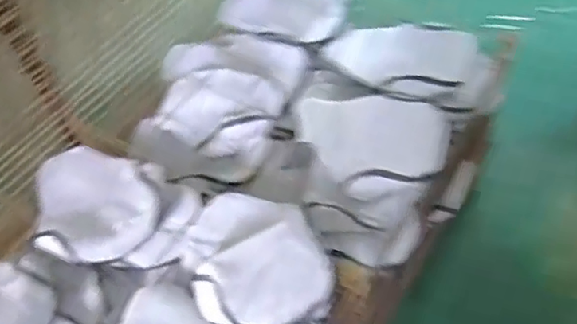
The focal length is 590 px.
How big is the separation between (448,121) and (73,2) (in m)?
0.673

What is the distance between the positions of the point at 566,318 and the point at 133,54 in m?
1.020

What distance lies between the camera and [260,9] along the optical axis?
4.296ft

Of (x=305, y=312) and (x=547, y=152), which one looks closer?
(x=305, y=312)

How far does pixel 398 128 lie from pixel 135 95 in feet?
1.989

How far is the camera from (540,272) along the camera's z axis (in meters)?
1.245

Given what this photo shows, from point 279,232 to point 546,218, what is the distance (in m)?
0.702

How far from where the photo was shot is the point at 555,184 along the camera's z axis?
1.307m

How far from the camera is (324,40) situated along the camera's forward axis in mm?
1227

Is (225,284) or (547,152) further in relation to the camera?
(547,152)

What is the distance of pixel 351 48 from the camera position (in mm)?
1161

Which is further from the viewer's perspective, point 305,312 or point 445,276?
point 445,276

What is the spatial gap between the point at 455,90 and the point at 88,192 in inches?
27.06

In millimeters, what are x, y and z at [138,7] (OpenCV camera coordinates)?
(-295, -304, 1146)

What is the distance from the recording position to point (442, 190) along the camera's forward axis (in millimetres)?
1166

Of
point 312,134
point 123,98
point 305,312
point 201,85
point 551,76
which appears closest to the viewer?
point 305,312

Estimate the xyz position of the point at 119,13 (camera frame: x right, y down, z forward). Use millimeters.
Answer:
(-322, -283, 1114)

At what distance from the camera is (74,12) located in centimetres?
101.6

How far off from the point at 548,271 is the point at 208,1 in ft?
3.084

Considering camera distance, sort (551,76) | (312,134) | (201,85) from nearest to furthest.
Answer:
(312,134) → (201,85) → (551,76)

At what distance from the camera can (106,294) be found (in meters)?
0.923

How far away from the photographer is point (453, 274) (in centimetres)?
130.5

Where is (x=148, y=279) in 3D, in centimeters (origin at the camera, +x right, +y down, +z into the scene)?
(-22.3, 18.8, 93.9)
